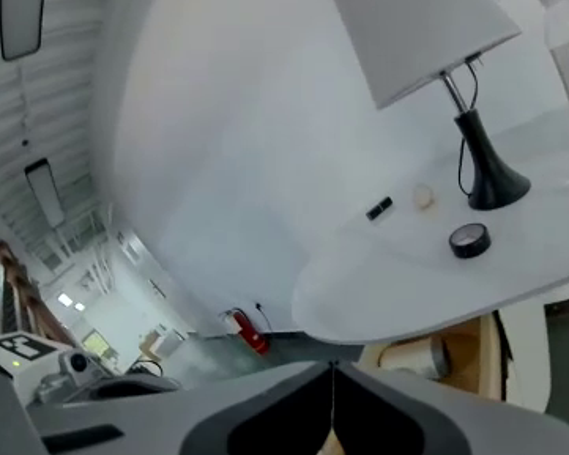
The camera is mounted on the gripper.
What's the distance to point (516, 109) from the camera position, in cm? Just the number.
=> 42.2
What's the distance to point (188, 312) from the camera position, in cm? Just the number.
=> 316.4
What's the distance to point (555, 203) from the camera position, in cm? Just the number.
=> 16.0
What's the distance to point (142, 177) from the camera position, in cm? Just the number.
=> 187.0
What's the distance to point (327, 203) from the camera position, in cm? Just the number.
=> 95.1
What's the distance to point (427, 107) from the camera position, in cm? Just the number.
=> 57.1
